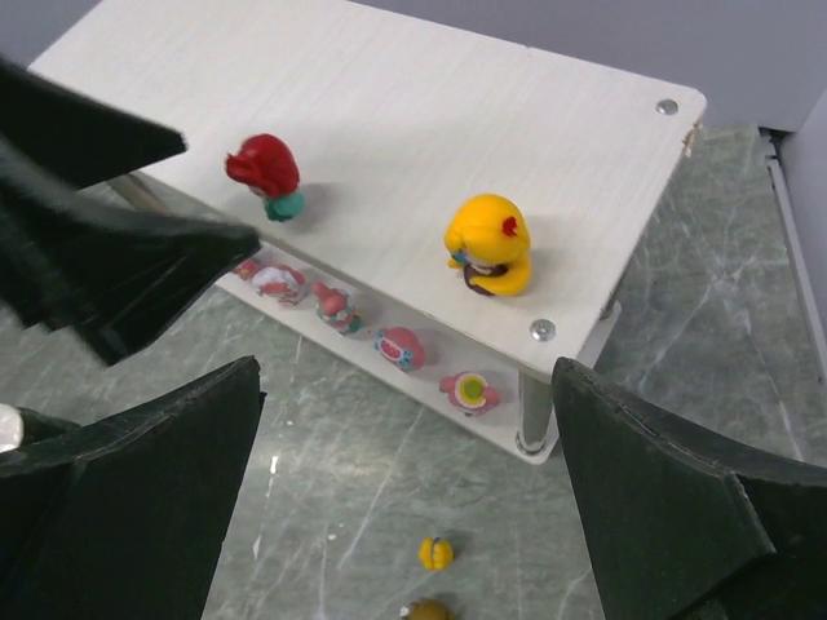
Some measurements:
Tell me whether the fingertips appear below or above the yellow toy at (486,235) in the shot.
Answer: below
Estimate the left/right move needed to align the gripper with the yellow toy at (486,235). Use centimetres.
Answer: right 3.1 centimetres
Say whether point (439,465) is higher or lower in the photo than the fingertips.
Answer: lower
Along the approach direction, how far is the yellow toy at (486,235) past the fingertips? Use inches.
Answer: 3.1 inches
